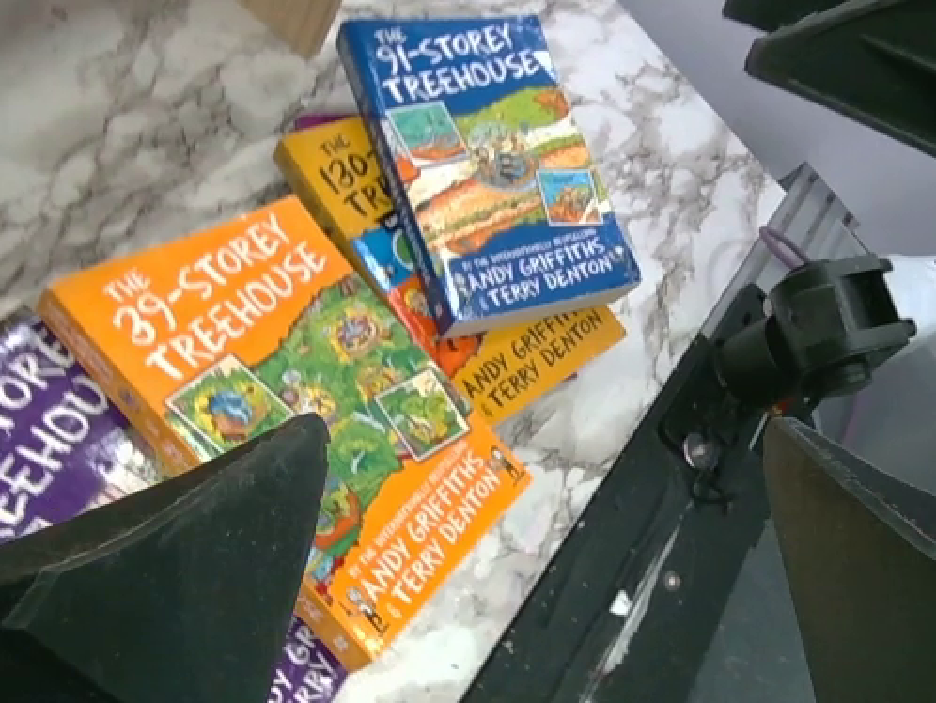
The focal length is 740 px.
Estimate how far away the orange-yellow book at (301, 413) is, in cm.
32.9
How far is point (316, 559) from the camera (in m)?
0.296
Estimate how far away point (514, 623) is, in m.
0.421
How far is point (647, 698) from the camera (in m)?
0.442
